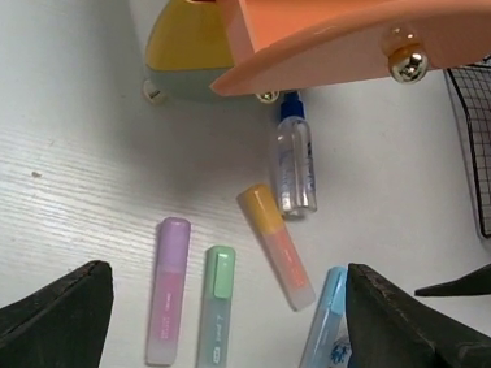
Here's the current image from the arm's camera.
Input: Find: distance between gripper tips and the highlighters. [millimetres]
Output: 282 millimetres
